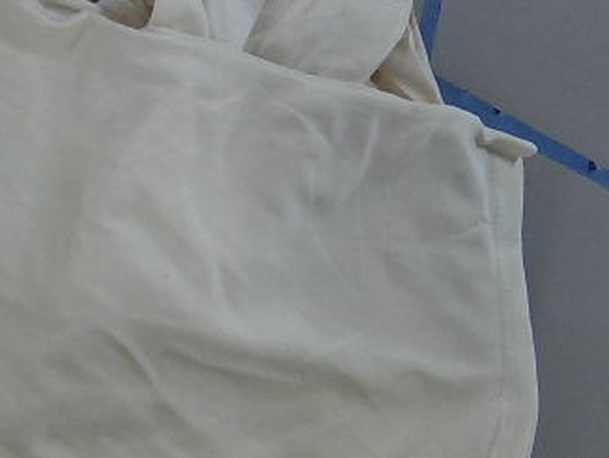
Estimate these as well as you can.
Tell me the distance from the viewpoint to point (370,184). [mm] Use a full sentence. The estimated depth of point (370,184) from the camera is 364 mm.
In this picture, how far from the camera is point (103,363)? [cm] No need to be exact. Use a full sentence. Seen from the camera, point (103,363) lies at a depth of 30 cm.
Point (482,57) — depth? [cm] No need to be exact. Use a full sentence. In camera coordinates, point (482,57) has a depth of 41 cm.
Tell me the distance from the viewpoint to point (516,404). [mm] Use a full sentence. From the viewpoint of this photo, point (516,404) is 415 mm away.
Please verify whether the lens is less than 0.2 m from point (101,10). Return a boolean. false
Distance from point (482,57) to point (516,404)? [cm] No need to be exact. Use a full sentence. Measured point to point, point (516,404) and point (482,57) are 17 cm apart.
